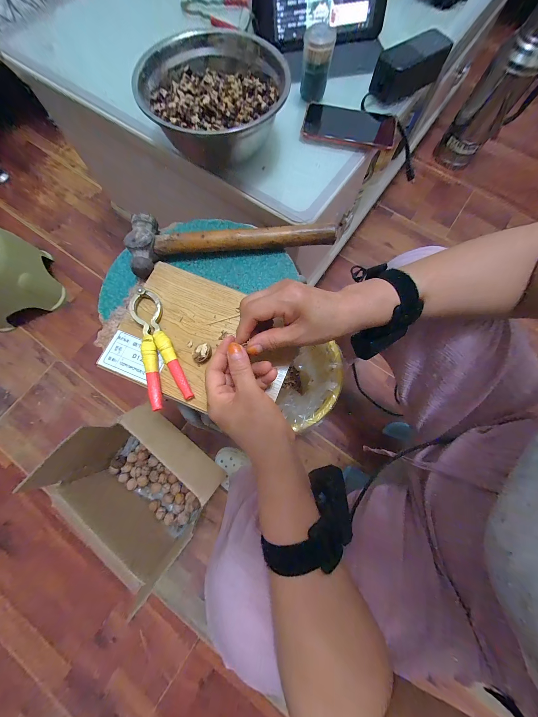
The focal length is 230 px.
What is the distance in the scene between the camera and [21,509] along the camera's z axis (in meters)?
0.68

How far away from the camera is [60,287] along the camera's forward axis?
834 millimetres

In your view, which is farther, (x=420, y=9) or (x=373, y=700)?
(x=420, y=9)

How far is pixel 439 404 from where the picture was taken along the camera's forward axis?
1.205ft

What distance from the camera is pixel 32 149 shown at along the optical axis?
3.251 ft

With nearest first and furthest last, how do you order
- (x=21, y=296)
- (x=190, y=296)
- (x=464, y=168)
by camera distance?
(x=190, y=296)
(x=21, y=296)
(x=464, y=168)

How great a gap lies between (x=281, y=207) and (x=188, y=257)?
16.9 cm

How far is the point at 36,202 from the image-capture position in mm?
954

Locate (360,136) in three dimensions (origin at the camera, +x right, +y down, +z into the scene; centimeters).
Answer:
(18.5, -45.0, 47.0)

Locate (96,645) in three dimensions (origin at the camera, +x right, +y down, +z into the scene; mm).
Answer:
(-462, 770, 623)

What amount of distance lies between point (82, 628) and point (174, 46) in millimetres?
1294

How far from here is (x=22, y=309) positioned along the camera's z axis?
29.71 inches

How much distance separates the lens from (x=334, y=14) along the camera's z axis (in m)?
0.44

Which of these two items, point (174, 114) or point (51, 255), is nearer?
point (174, 114)

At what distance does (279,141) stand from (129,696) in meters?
1.33

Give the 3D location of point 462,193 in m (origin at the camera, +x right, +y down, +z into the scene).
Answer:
(0.777, -0.666, 0.935)

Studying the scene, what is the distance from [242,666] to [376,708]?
0.12 metres

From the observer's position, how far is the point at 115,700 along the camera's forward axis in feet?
1.98

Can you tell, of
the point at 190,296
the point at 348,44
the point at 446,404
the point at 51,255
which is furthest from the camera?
the point at 51,255

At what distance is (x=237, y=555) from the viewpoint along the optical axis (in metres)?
0.25

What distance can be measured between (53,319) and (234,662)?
1018 mm

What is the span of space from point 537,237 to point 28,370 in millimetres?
1209

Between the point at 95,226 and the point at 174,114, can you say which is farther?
the point at 95,226
